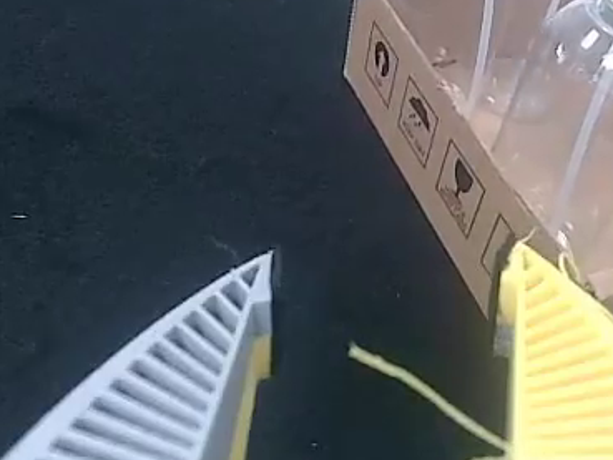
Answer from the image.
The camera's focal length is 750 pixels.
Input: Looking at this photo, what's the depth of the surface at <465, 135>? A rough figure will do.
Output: Around 23 centimeters.
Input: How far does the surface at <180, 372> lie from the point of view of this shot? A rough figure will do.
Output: Around 10 centimeters.
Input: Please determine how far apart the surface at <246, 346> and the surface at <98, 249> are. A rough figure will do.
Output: Around 14 centimeters.
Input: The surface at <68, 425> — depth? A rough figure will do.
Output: Around 9 centimeters.
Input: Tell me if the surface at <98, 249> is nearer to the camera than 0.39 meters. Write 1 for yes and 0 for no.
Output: 1
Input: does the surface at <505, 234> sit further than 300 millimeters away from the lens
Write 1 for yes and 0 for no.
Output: 0
